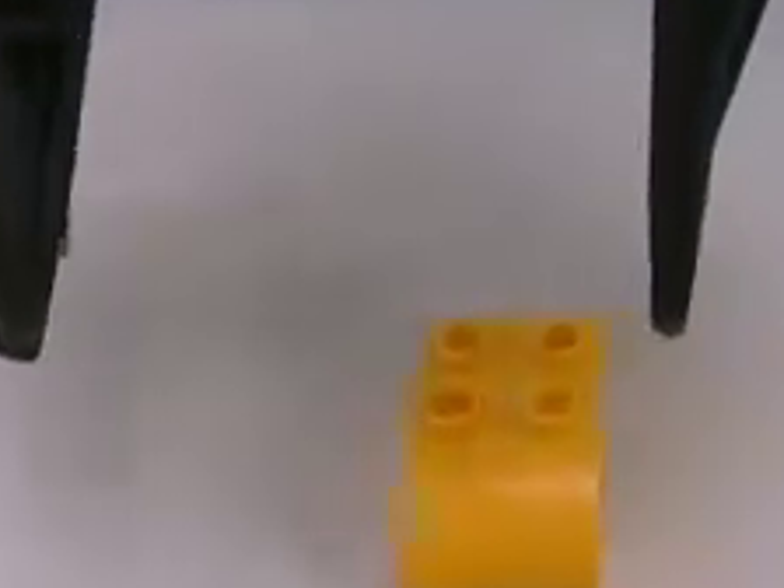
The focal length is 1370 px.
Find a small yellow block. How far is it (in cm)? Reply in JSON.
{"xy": [498, 505], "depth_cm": 21.3}
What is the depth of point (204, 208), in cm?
31.2
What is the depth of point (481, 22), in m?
0.358
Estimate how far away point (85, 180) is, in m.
0.326
